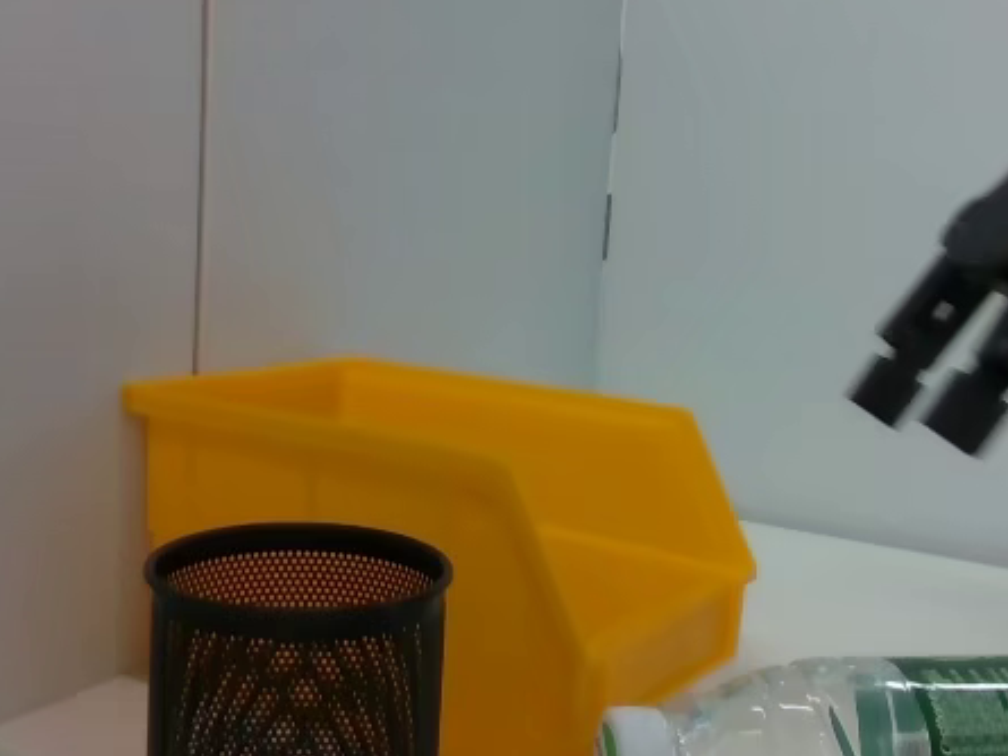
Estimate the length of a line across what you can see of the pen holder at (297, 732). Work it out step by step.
Actual size ≈ 7.6 cm
Edges: (147, 715), (437, 717)
Apparent size = √((437 − 147)² + (717 − 715)²) = 290 px
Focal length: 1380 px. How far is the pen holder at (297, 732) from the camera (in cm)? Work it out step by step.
Distance from the camera = focal length × actual size ÷ apparent size = 1380 × 7.6 ÷ 290 = 36.2 cm
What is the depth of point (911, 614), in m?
0.71
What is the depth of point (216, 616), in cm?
33.9
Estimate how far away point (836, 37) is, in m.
0.83
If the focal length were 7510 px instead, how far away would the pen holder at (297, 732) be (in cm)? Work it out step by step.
Distance from the camera = focal length × actual size ÷ apparent size = 7510 × 7.6 ÷ 290 = 196.8 cm
